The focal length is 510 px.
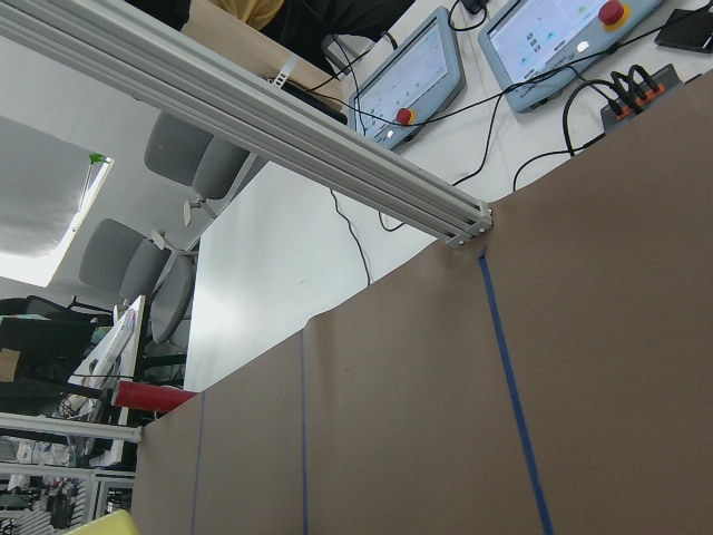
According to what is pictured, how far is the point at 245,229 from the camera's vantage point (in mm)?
1521

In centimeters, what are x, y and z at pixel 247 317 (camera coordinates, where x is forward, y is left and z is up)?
(134.0, 28.6, -13.4)

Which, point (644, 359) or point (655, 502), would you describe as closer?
point (655, 502)

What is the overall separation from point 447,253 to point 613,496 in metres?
0.336

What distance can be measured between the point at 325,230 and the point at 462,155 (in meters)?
0.393

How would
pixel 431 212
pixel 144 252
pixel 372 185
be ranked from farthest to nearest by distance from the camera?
pixel 144 252 > pixel 431 212 > pixel 372 185

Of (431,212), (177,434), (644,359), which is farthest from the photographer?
(177,434)

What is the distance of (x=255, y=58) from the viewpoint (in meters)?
1.139

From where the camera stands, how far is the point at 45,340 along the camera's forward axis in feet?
6.486

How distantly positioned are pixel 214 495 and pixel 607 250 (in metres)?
0.855

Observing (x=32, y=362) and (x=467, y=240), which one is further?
(x=32, y=362)

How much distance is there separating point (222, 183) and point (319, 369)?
6.043 ft

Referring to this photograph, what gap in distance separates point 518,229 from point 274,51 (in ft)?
2.683

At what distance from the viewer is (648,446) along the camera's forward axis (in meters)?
0.430

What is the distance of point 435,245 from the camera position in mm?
699

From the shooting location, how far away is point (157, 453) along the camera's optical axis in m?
1.292

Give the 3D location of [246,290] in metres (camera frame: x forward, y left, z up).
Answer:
(1.393, 0.300, -0.066)

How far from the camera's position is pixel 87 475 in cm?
179.7

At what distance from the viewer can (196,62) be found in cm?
41.1

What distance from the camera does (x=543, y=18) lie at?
2.533 ft

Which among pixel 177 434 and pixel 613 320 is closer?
pixel 613 320

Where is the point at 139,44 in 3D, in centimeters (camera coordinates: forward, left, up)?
(39.0, 16.5, 16.8)

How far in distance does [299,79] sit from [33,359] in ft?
5.231
